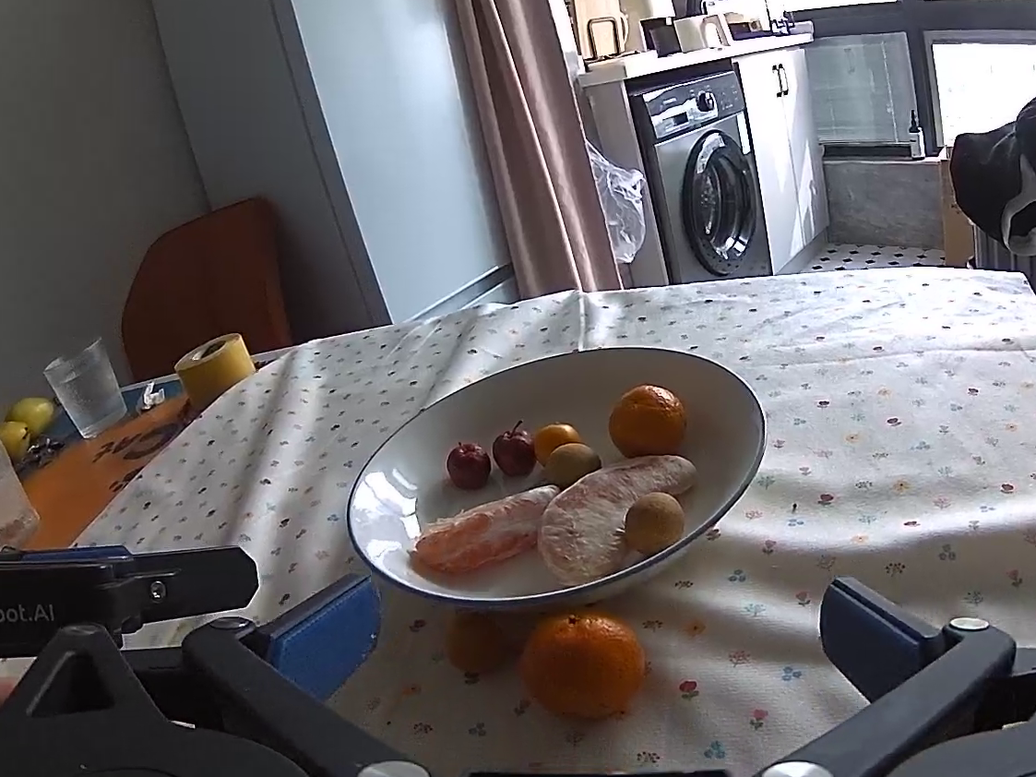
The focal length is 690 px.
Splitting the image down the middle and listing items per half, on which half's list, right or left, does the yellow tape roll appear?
left
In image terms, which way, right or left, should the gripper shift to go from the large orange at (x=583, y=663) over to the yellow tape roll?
left
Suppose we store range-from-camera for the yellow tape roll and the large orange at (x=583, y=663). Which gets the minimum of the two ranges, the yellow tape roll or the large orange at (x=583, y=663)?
the large orange
